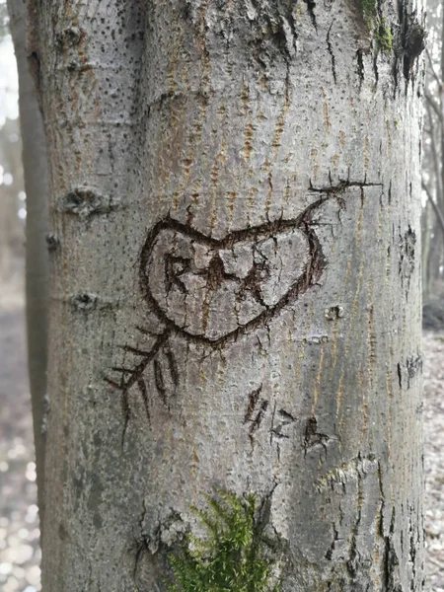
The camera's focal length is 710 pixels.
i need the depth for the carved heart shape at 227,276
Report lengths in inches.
About 22.1 in
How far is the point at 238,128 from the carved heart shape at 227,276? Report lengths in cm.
About 11.6 cm
